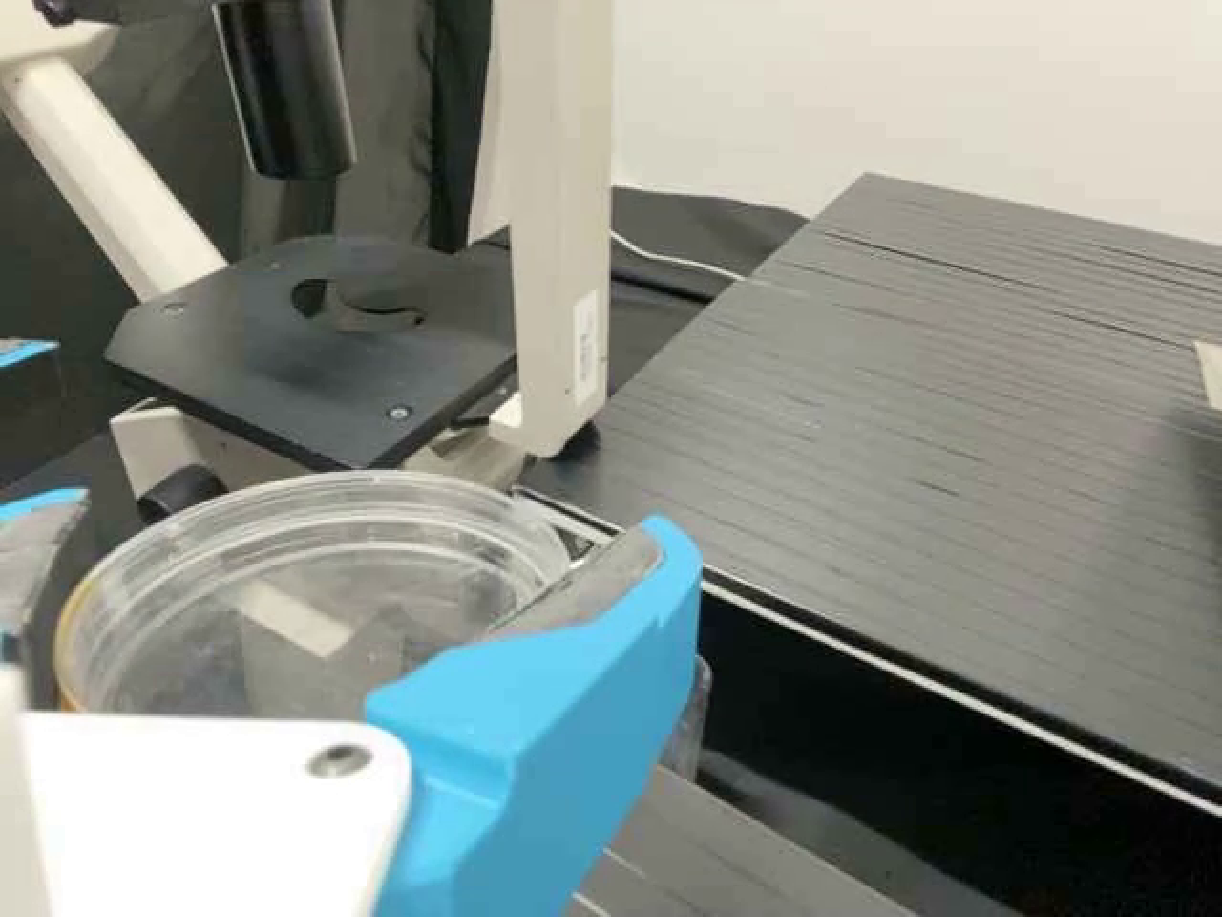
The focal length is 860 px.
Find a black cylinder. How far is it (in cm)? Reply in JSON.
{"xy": [277, 42], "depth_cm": 37.6}
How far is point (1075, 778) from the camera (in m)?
0.30
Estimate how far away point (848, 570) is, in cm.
35.9
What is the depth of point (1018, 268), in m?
0.63
